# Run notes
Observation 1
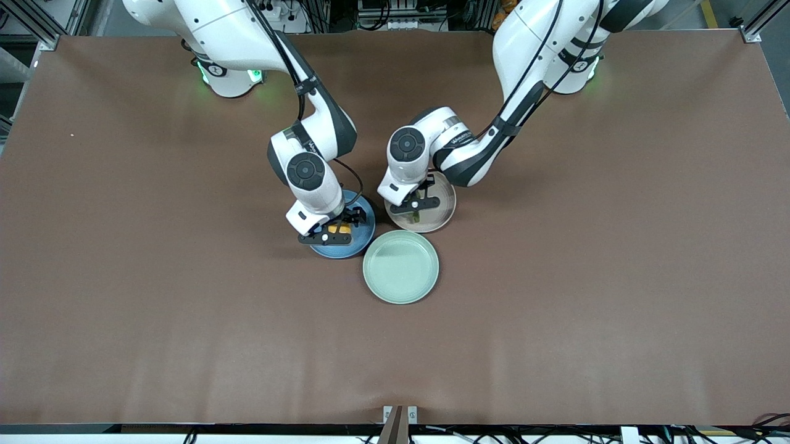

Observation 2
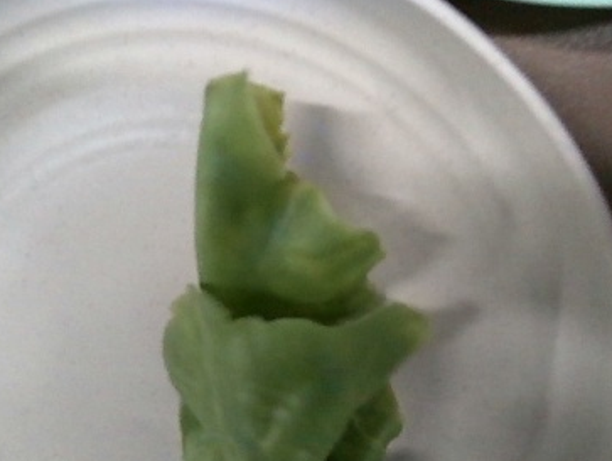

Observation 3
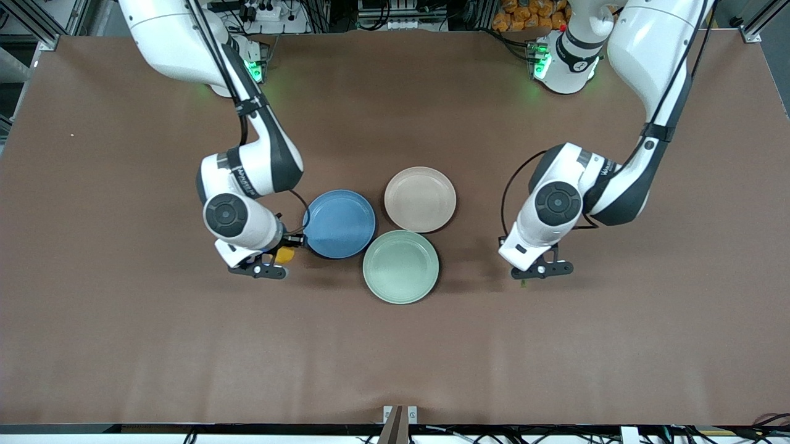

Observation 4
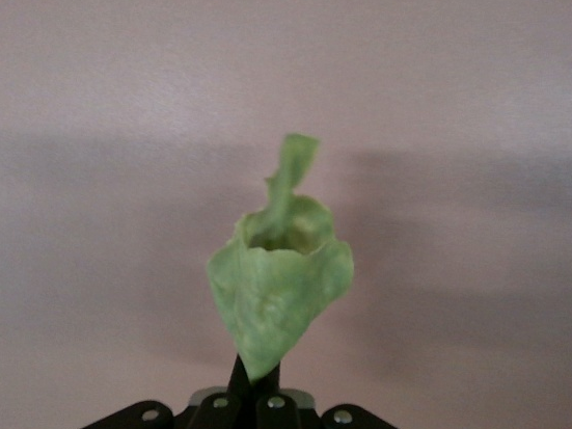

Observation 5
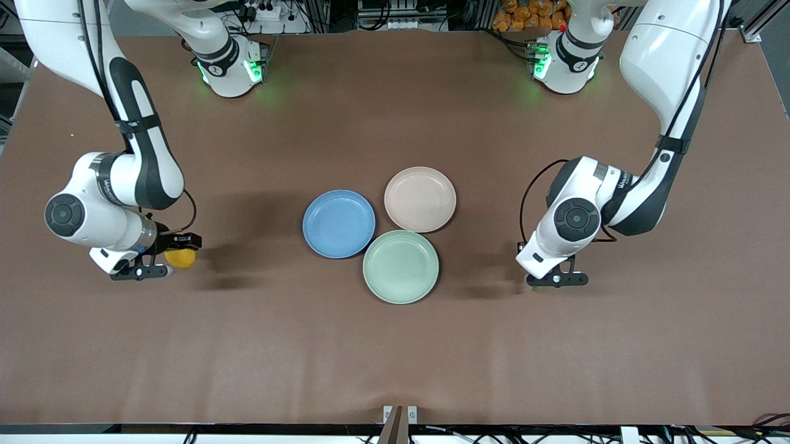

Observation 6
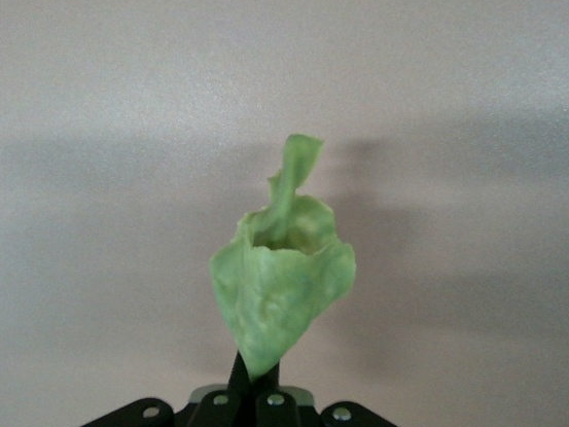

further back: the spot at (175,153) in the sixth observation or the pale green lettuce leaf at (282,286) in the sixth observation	The spot at (175,153) in the sixth observation
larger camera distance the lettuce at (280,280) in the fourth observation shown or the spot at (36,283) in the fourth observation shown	The spot at (36,283) in the fourth observation shown
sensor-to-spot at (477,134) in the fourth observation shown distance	230 millimeters
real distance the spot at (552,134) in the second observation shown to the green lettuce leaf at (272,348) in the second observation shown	64 millimeters
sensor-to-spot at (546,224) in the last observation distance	209 millimeters
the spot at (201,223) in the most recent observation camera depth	241 millimeters
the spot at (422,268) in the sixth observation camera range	224 millimeters
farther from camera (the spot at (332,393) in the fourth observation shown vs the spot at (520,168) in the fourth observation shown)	The spot at (332,393) in the fourth observation shown
